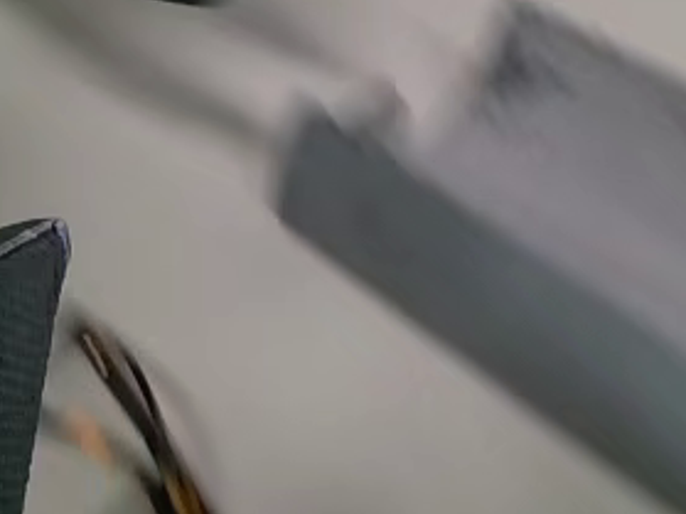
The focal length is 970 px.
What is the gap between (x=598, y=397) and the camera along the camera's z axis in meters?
0.229

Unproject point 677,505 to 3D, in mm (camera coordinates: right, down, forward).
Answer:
(76, 56, 226)

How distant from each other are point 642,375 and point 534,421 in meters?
0.033

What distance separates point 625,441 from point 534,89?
124mm

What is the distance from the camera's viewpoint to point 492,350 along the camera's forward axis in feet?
0.802

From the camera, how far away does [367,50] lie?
0.353 m

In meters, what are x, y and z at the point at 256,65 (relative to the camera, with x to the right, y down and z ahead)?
(-0.030, -0.067, 0.336)

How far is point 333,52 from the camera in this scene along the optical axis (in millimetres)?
348

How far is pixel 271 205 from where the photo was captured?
11.28 inches

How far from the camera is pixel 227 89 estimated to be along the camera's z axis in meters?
0.324

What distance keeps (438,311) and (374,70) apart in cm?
12.4

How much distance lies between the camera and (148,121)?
307 millimetres

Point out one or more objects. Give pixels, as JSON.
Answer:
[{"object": "case", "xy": [611, 276]}]

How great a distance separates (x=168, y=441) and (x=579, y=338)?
96mm

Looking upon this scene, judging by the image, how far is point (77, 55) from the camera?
0.328 m
